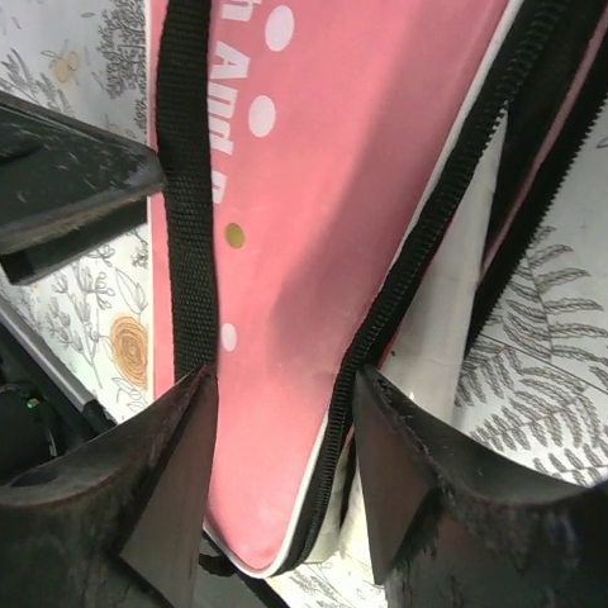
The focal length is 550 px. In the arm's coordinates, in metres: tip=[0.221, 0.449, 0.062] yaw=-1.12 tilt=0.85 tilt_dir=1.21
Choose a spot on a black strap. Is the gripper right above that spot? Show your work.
Black strap: pixel (181, 133)
Spot straight below the gripper: (319, 358)
Offset right in the picture ≈ -0.051 m
Offset up in the picture ≈ 0.064 m
Picture right, in the arm's axes = (cos(yaw), sin(yaw)) = (cos(-1.12), sin(-1.12)) = (0.436, -0.900)
Picture up, in the arm's axes = (-sin(yaw), cos(yaw)) = (0.900, 0.436)
Move = offset right × picture right + offset up × picture up = -0.051 × (0.436, -0.900) + 0.064 × (0.900, 0.436) = (0.035, 0.074) m
New position = tip + move = (0.221, 0.449) + (0.035, 0.074) = (0.256, 0.523) m
Distance to move = √(0.035² + 0.074²) = 0.082 m
Lined up (within 0.02 m)? 0.082 ≥ 0.02, so no
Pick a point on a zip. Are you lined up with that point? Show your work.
Zip: pixel (499, 91)
Spot straight below the gripper: (319, 358)
Offset right in the picture ≈ 0.044 m
Offset up in the picture ≈ 0.071 m
Picture right, in the arm's axes = (cos(yaw), sin(yaw)) = (cos(-1.12), sin(-1.12)) = (0.436, -0.900)
Picture up, in the arm's axes = (-sin(yaw), cos(yaw)) = (0.900, 0.436)
Move = offset right × picture right + offset up × picture up = 0.044 × (0.436, -0.900) + 0.071 × (0.900, 0.436) = (0.083, -0.009) m
New position = tip + move = (0.221, 0.449) + (0.083, -0.009) = (0.304, 0.440) m
Distance to move = √(0.083² + (-0.009)²) = 0.083 m
Lined up (within 0.02 m)? 0.083 ≥ 0.02, so no
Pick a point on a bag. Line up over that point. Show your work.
Bag: pixel (323, 190)
Spot straight below the gripper: (319, 358)
Offset right in the picture ≈ 0.001 m
Offset up in the picture ≈ 0.048 m
Picture right, in the arm's axes = (cos(yaw), sin(yaw)) = (cos(-1.12), sin(-1.12)) = (0.436, -0.900)
Picture up, in the arm's axes = (-sin(yaw), cos(yaw)) = (0.900, 0.436)
Move = offset right × picture right + offset up × picture up = 0.001 × (0.436, -0.900) + 0.048 × (0.900, 0.436) = (0.044, 0.020) m
New position = tip + move = (0.221, 0.449) + (0.044, 0.020) = (0.265, 0.469) m
Distance to move = √(0.044² + 0.020²) = 0.048 m
Already lined up (within 0.02 m)? 0.048 ≥ 0.02, so no
